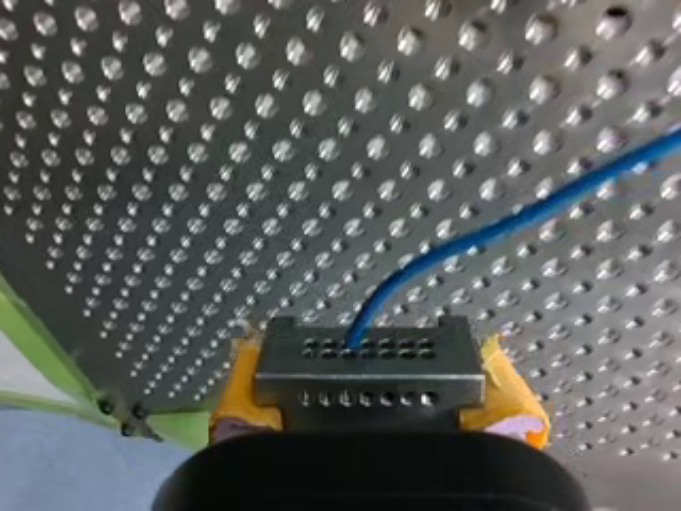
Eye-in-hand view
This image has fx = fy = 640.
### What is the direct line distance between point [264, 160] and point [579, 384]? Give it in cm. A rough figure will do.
About 18 cm.

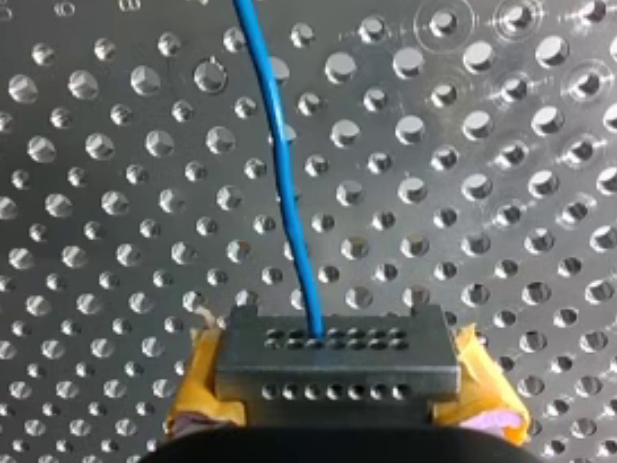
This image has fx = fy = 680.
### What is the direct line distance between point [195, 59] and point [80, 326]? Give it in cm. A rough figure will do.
About 11 cm.

